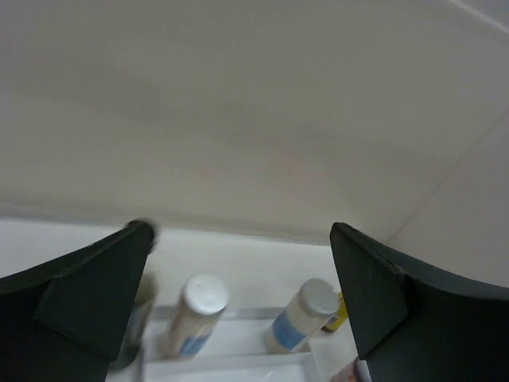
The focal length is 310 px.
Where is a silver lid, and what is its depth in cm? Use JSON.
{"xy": [319, 298], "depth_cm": 43.7}
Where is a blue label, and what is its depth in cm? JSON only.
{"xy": [289, 337], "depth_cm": 46.9}
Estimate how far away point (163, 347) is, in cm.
43.4
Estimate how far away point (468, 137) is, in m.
0.687
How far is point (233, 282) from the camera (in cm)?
59.5
